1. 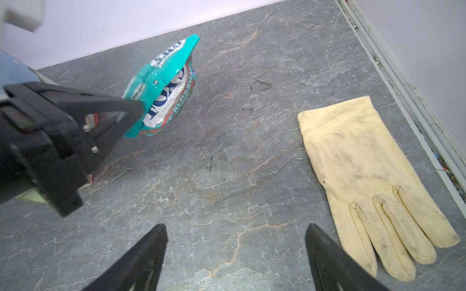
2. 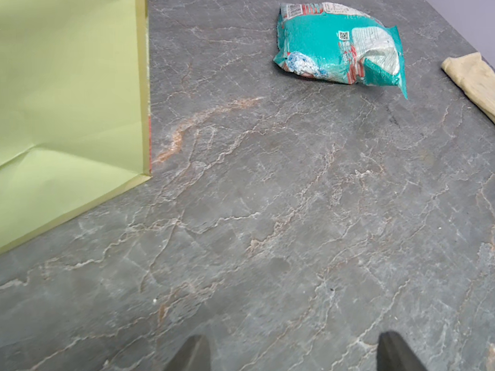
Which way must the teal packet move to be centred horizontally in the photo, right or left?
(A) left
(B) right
A
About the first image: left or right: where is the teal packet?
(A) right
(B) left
B
